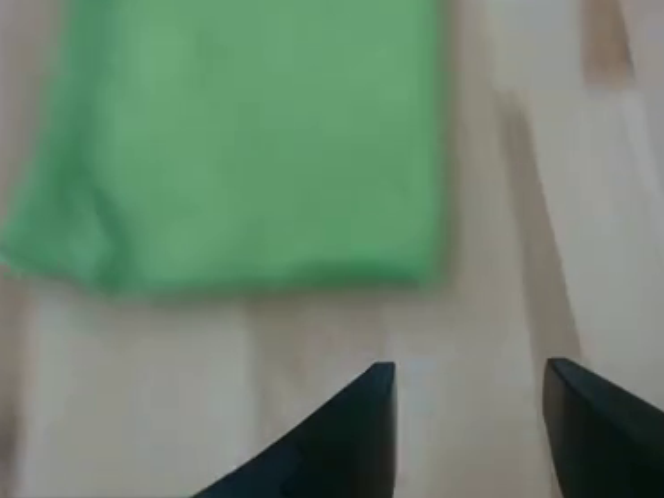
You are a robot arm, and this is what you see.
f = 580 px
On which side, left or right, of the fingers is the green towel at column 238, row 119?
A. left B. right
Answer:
A
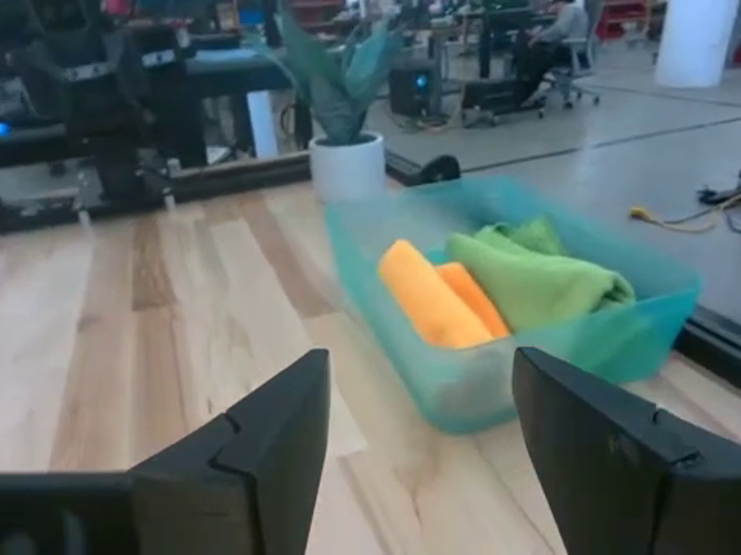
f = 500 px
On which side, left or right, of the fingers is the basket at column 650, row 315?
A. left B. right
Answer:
B
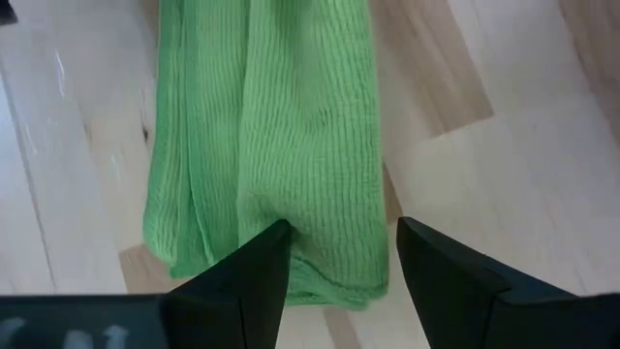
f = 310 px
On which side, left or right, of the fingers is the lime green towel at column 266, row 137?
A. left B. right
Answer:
A
